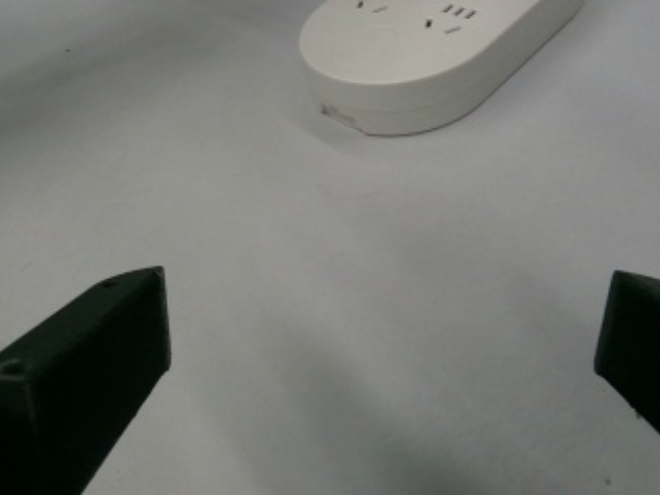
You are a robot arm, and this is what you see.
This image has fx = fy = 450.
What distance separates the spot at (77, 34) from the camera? Close to 36.6 cm.
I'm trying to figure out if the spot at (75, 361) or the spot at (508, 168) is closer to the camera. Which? The spot at (75, 361) is nearer the lens.
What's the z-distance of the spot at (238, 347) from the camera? Somewhere near 17.0 cm.
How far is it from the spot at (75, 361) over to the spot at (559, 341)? That's roughly 13.8 cm.
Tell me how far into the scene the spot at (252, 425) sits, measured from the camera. I'd estimate 15.2 cm.
